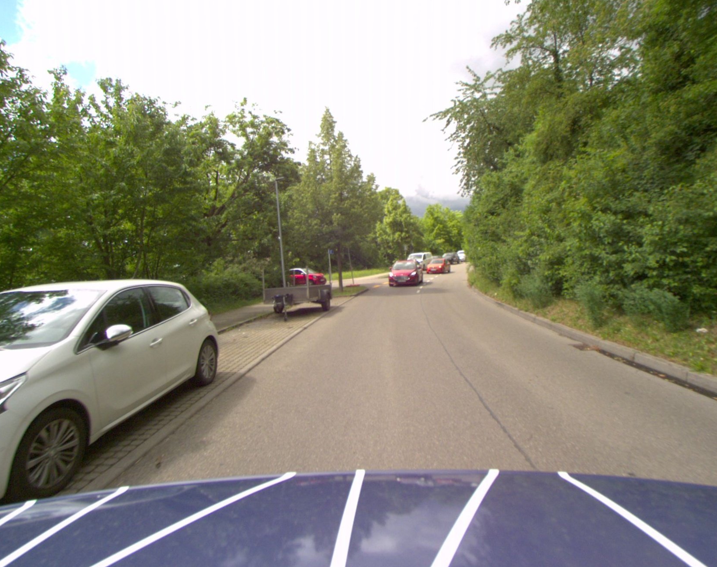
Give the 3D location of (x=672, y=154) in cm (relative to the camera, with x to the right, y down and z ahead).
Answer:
(564, -232, 699)

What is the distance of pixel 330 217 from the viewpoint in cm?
1970

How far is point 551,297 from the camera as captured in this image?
34.1 feet

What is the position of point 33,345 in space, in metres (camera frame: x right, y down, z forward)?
(-3.55, 0.68, 4.36)

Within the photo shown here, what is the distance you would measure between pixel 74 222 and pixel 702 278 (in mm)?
11822

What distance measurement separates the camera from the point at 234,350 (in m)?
8.25

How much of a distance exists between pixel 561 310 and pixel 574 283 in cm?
114

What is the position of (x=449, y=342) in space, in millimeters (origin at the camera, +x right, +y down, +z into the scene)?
(1973, 1272, 8583)

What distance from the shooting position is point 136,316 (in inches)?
165

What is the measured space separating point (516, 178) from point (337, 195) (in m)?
7.99

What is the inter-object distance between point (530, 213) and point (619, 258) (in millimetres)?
6312

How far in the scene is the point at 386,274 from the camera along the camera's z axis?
41.4 meters

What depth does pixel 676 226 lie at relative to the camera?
5.42 m

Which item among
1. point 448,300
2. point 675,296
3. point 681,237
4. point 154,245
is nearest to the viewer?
point 681,237

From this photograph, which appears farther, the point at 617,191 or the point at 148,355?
the point at 617,191

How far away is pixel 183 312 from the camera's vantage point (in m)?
5.01

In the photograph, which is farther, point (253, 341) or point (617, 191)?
point (253, 341)

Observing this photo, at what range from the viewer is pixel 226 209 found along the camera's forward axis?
80.4 ft

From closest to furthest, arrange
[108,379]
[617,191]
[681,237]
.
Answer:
[108,379] < [681,237] < [617,191]

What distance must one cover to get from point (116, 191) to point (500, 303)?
1249 cm

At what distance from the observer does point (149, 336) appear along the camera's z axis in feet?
13.6

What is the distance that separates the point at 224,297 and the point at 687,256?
14790mm

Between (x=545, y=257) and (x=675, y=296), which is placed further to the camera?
(x=545, y=257)
